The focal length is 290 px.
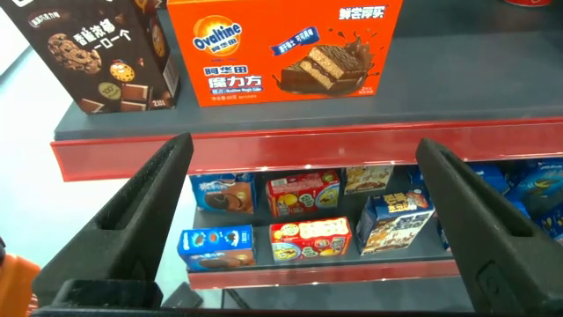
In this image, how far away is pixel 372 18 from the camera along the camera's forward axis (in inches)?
8.22

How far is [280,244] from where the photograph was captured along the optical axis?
50.8 centimetres

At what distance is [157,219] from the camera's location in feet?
0.306

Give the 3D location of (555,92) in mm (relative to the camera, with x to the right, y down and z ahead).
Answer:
(255, -65, 263)

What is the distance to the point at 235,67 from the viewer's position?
23.5cm

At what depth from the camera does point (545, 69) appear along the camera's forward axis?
0.285 meters

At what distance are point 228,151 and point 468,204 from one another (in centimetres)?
19.7

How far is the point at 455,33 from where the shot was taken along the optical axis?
0.330m

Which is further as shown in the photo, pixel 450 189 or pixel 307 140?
pixel 307 140

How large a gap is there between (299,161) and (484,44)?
25.3 centimetres

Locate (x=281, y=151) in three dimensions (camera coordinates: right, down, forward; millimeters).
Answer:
(0, -11, 253)

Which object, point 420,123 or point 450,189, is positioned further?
point 420,123

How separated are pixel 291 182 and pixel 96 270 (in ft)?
1.666

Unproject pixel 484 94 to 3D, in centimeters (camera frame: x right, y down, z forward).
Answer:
(18.8, -6.3, 26.1)

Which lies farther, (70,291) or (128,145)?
(128,145)

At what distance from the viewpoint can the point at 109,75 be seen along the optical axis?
0.782 feet

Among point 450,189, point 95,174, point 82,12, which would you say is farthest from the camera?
point 95,174

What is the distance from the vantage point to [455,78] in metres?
0.277

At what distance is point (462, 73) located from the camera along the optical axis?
0.282 metres

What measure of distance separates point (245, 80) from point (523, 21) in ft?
1.166

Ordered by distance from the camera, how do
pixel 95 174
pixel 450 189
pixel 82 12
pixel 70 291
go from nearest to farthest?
pixel 70 291, pixel 450 189, pixel 82 12, pixel 95 174

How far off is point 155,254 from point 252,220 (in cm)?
53.4

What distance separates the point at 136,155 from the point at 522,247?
272 mm
